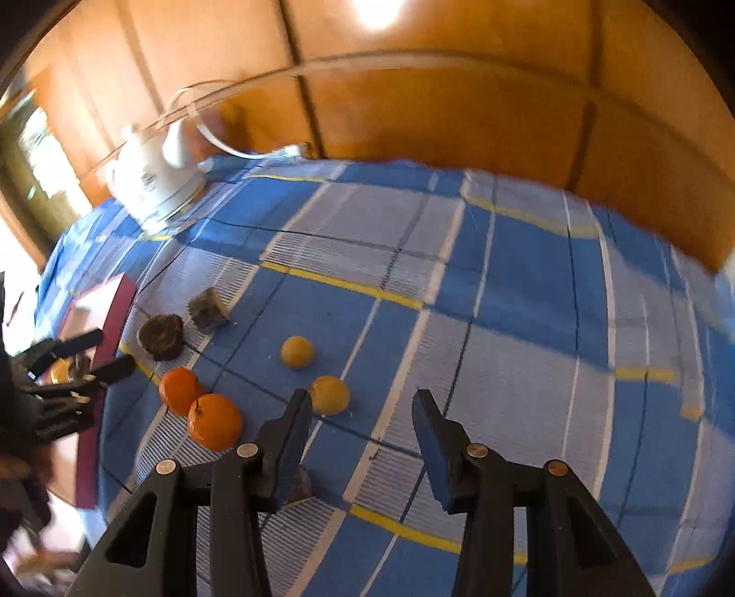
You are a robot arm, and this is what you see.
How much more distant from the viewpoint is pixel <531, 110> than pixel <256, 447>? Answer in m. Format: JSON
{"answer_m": 0.148}
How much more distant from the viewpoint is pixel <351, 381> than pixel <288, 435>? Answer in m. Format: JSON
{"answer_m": 0.114}
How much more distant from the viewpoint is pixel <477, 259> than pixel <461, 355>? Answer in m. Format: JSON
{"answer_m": 0.043}
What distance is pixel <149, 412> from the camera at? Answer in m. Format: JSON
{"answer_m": 0.197}
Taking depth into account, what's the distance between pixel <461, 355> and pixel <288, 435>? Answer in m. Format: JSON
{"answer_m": 0.147}
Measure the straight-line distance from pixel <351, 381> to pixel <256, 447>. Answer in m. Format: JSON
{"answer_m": 0.126}
